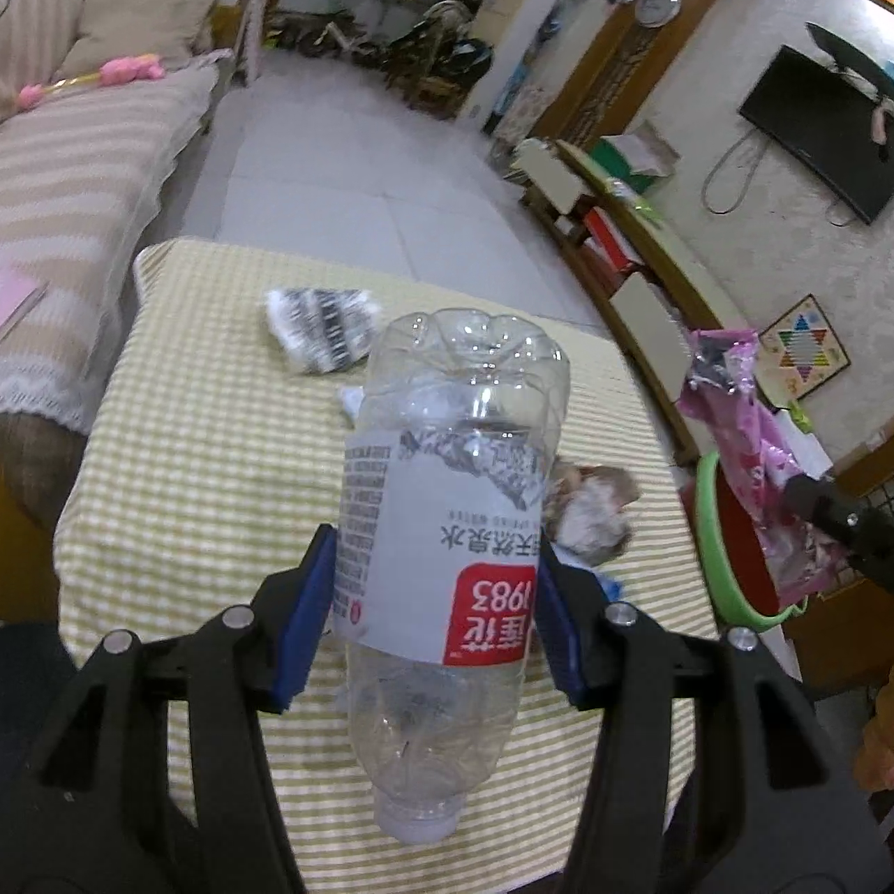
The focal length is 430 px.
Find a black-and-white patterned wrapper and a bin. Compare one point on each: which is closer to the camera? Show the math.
Black-and-white patterned wrapper: pixel (322, 329), depth ≈ 30.1 cm
Bin: pixel (714, 544), depth ≈ 36.5 cm
Comparison: 30.1 < 36.5
Closer to the camera: black-and-white patterned wrapper
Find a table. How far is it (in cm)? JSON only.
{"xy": [189, 441], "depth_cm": 24.2}
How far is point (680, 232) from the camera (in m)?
1.54
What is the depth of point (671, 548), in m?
0.37
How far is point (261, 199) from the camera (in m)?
1.16
